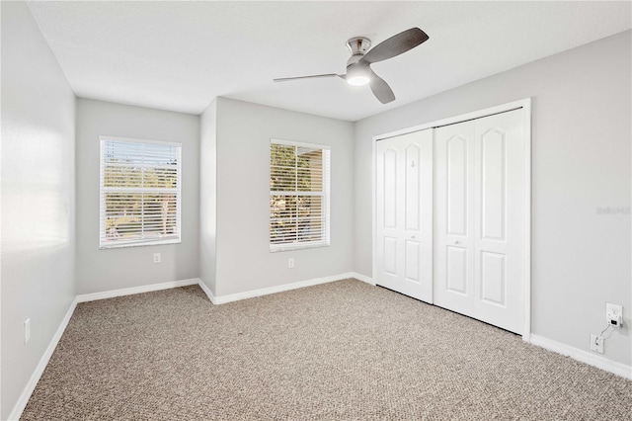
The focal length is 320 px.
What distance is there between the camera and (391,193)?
4297 millimetres

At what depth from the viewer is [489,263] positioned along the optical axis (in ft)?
10.5

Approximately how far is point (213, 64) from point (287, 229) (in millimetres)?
2310

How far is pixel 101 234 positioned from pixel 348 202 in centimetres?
336

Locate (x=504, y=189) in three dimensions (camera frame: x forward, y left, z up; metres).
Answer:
(3.05, -1.81, 0.20)

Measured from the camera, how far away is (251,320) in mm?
3311

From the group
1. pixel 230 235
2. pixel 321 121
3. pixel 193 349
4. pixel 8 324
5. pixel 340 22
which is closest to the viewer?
pixel 8 324

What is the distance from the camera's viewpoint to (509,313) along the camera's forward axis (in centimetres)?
302

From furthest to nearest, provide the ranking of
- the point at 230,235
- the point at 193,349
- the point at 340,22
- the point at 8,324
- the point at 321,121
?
the point at 321,121 > the point at 230,235 > the point at 193,349 > the point at 340,22 > the point at 8,324

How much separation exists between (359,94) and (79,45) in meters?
2.64

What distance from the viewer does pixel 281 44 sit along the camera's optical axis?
2486 mm

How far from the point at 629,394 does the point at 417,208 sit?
2.38 meters

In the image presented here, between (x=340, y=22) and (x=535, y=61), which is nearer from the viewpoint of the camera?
(x=340, y=22)

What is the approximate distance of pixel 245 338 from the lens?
2.89 metres

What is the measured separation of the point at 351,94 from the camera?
12.1ft

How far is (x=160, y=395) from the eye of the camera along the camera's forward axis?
205cm

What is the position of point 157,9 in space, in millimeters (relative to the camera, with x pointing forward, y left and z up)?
(2033, 1013, 1285)

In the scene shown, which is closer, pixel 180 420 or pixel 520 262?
pixel 180 420

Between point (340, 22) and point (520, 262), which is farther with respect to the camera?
point (520, 262)

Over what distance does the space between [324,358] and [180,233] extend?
292 cm

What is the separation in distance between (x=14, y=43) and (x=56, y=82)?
1.10m

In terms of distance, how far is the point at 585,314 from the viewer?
2.50m

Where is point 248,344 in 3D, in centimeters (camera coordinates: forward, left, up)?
(278, 59, -117)
